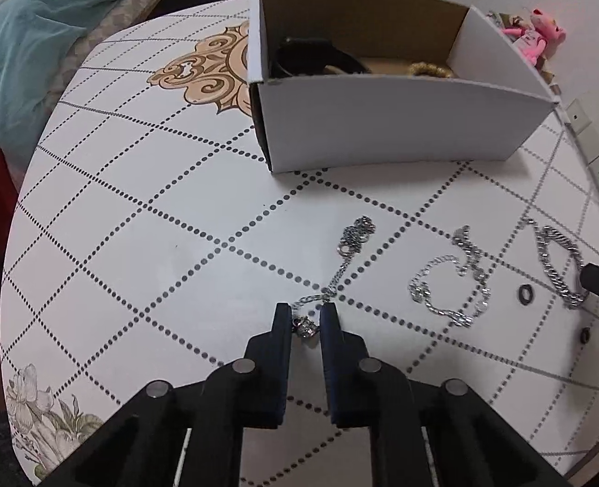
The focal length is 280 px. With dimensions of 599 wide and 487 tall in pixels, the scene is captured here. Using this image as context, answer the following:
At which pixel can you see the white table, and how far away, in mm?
(140,247), 150 mm

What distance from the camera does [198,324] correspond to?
5.37 inches

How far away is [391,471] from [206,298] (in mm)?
121

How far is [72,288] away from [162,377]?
0.09 m

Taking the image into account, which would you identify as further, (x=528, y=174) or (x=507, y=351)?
(x=528, y=174)

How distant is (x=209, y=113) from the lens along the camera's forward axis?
0.18 metres

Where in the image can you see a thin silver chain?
(350, 242)

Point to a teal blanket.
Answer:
[2, 49]

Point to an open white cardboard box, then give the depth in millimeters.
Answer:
(393,122), 127 millimeters

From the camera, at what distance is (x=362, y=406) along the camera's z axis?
6.7cm

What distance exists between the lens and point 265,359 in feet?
0.28

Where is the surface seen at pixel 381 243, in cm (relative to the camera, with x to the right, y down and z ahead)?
(4.4, 0.0, 14.9)

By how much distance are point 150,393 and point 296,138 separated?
0.12 meters

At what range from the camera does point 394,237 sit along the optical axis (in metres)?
0.15

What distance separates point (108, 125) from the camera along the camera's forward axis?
0.607ft

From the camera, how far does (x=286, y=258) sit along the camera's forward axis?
14.7 centimetres

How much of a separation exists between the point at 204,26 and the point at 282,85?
24.0cm

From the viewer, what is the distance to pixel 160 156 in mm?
170

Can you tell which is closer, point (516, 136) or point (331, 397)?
point (331, 397)

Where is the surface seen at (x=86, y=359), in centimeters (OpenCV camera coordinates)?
(-13.2, 7.3, 12.7)

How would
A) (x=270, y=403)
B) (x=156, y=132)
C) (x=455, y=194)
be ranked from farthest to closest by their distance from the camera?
(x=156, y=132)
(x=455, y=194)
(x=270, y=403)
